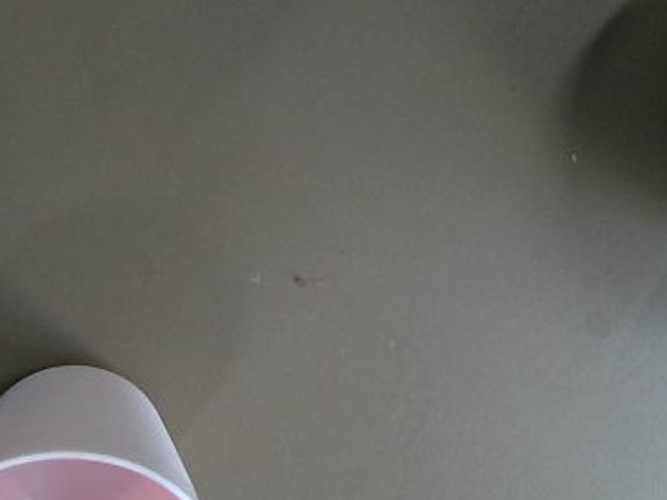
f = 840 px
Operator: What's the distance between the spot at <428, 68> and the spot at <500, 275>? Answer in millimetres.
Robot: approx. 75 millimetres
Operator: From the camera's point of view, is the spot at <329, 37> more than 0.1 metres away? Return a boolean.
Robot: true
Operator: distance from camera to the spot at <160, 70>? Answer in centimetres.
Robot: approx. 25.0 centimetres
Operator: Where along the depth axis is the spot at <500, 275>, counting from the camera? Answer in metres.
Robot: approx. 0.293 metres
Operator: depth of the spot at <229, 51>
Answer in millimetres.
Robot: approx. 253 millimetres
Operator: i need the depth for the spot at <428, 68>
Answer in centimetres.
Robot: approx. 26.9 centimetres
